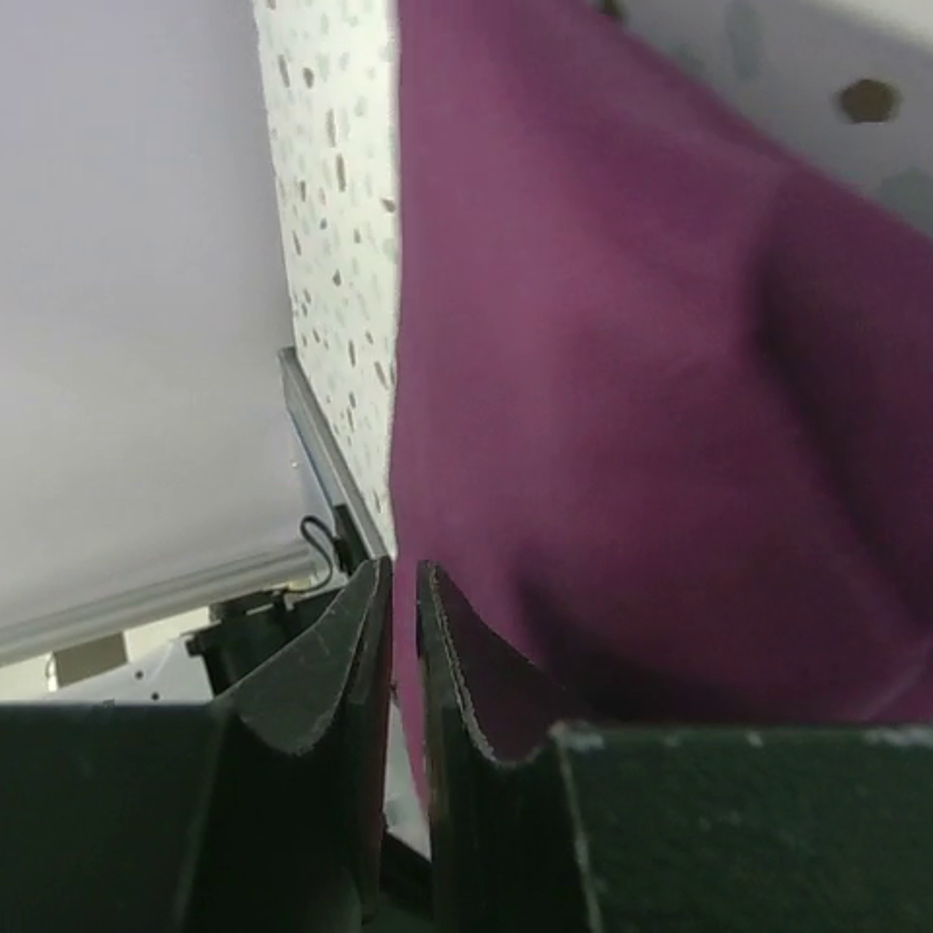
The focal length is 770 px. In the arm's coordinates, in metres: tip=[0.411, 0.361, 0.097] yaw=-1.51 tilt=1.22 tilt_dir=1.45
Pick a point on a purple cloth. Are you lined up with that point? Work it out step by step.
Purple cloth: pixel (764, 471)
Where the gripper would land if lowered vertically: (732, 478)
Error right in the image: about 0.030 m
Error up in the image: about 0.034 m
Image right, in the arm's axes = (cos(yaw), sin(yaw)) = (cos(-1.51), sin(-1.51)) = (0.061, -0.998)
Image up, in the arm's axes = (-sin(yaw), cos(yaw)) = (0.998, 0.061)
Move = error right * image right + error up * image up = 0.030 * (0.061, -0.998) + 0.034 * (0.998, 0.061) = (0.036, -0.028) m
Goal = tip + move = (0.411, 0.361) + (0.036, -0.028) = (0.447, 0.333) m
Distance to move = sqrt(0.036^2 + (-0.028)^2) = 0.046 m
Lined up (within 0.02 m)? 0.046 >= 0.02, so no
